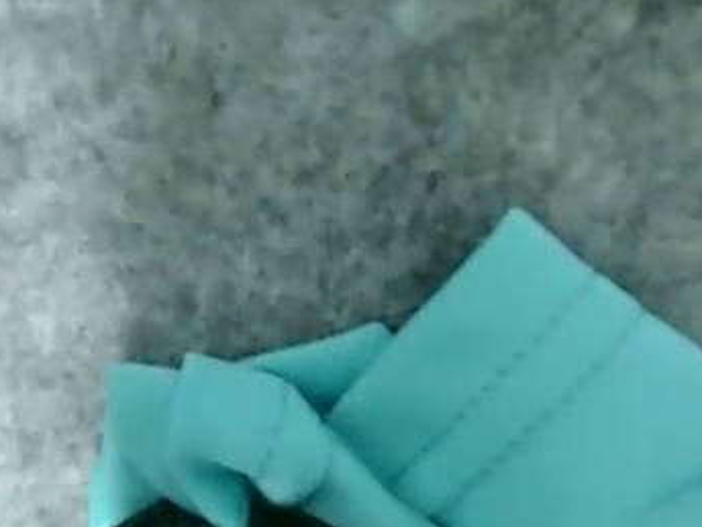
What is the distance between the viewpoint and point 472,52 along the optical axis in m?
0.100

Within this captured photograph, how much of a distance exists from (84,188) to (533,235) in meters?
0.051

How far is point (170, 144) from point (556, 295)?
4.6 centimetres

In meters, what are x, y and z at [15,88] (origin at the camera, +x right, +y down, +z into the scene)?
(-0.035, -0.018, 0.097)

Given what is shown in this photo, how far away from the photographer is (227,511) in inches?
4.34

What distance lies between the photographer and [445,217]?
0.107 metres

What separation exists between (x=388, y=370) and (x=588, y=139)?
0.034m

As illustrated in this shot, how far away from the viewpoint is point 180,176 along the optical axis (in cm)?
10.2

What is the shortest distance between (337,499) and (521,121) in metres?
0.048

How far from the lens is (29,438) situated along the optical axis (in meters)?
0.112

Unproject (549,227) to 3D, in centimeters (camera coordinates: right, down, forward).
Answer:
(2.3, -0.4, 10.9)

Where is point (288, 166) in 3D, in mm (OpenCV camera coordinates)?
(-7, -11, 103)

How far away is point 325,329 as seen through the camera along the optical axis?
0.110m

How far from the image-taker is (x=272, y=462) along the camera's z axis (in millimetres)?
106

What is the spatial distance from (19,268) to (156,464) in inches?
1.11

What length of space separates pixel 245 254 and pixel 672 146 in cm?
4.9

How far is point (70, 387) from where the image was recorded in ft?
0.362

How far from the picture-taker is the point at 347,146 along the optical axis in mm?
103
